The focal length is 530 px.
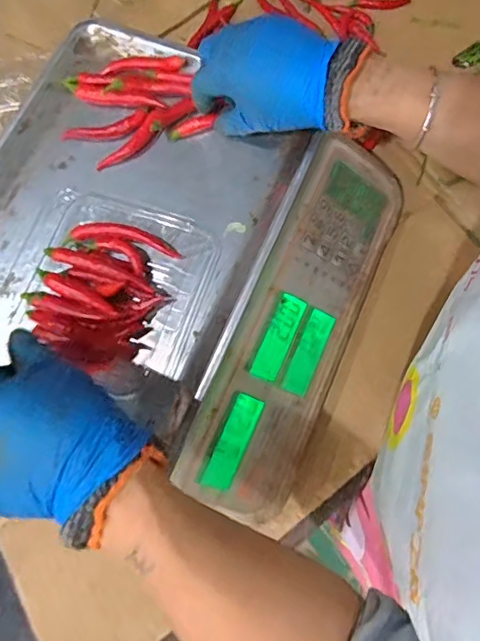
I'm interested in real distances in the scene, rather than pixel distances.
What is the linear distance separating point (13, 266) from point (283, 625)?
12.28 inches

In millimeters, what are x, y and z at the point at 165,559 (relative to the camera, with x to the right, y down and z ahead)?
(-31, 112, 296)

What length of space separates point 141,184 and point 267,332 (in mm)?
157

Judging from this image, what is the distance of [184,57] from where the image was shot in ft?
1.388

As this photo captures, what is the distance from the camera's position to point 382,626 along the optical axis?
305 millimetres

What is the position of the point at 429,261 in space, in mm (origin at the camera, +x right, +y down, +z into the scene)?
(183, -59, 473)

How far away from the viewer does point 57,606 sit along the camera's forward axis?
49.6 centimetres

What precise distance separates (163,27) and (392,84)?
35.9cm

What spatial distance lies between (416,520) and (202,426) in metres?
0.179

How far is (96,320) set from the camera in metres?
0.400

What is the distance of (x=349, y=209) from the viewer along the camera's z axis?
435 millimetres

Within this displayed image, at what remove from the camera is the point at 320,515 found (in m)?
0.474

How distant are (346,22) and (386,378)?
0.377 meters

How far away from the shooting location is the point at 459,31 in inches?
19.40

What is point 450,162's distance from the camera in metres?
0.355

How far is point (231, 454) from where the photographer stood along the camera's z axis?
0.427 meters

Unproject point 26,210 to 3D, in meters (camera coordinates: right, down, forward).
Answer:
(-0.165, -0.095, 0.449)
